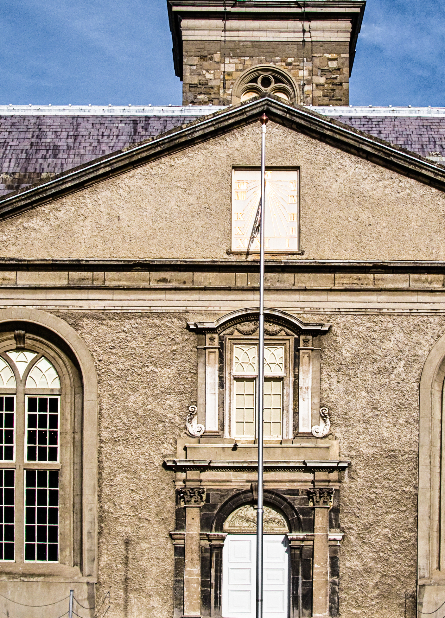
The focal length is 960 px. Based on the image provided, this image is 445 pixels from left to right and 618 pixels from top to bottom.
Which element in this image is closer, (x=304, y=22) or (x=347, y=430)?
(x=347, y=430)

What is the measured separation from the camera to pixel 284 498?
22886 millimetres

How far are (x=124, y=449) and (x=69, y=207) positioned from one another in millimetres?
5897

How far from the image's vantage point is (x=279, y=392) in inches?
914

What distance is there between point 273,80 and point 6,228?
14267 millimetres

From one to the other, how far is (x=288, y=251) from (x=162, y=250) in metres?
3.02

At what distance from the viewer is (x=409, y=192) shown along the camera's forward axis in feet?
75.8

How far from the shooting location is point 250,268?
907 inches

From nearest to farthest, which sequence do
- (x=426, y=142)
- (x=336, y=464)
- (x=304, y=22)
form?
(x=336, y=464) < (x=426, y=142) < (x=304, y=22)

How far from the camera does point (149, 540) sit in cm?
2304

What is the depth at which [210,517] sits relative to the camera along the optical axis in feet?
75.2

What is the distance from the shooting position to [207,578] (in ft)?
75.2

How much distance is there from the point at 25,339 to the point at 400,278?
9.15 m

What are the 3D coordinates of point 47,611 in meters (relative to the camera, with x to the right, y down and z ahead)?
(-3.99, 6.89, 23.07)

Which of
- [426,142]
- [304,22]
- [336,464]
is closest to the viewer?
[336,464]

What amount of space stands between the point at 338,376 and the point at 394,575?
4735mm

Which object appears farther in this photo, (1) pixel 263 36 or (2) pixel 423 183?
(1) pixel 263 36

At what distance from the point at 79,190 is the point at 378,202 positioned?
723cm

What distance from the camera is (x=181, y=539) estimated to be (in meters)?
22.9

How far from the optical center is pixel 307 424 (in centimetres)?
2296

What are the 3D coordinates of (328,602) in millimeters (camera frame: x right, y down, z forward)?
(2449, 6731, 22853)

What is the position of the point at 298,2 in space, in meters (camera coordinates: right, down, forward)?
(2.71, -10.99, 33.72)

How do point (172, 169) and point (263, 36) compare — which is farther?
point (263, 36)
